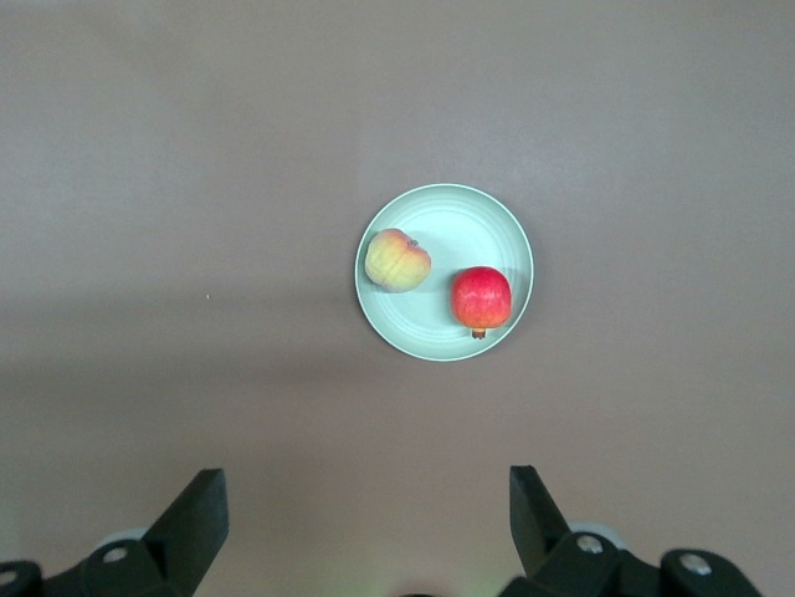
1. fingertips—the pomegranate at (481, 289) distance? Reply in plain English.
Measured from the fingertips, the pomegranate at (481, 289) is 41.0 centimetres away.
